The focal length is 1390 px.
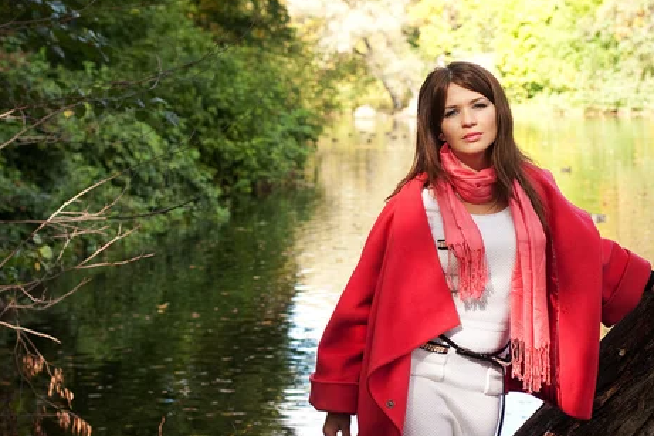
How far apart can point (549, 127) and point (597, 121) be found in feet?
13.7

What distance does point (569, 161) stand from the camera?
27.2 metres

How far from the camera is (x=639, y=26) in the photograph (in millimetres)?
39379

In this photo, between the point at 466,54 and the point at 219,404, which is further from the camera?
the point at 466,54

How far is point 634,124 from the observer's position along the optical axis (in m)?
42.4

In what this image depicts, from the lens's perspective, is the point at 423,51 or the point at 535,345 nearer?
the point at 535,345

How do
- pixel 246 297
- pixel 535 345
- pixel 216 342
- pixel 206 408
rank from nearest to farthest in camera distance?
pixel 535 345 < pixel 206 408 < pixel 216 342 < pixel 246 297

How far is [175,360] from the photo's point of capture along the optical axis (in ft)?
31.7

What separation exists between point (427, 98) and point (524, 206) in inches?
14.1

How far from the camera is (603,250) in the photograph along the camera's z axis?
3.25 metres

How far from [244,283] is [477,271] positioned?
10025 mm

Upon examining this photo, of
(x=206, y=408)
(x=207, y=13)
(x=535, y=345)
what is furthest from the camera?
(x=207, y=13)

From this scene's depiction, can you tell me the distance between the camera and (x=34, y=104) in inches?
174

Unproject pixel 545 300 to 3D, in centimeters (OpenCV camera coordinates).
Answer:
(50, 19, 319)

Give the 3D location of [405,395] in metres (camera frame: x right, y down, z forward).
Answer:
(0.18, 0.40, 3.14)

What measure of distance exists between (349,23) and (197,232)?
3477cm

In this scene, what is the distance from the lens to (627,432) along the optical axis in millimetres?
3190

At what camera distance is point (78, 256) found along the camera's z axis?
14513mm

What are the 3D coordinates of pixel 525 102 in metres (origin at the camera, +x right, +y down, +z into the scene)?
(8.19, -4.74, 57.26)

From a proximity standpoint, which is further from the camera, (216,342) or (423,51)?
(423,51)

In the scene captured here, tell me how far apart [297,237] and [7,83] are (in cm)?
1150

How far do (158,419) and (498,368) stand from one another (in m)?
4.93

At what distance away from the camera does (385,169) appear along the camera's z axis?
27.4 m
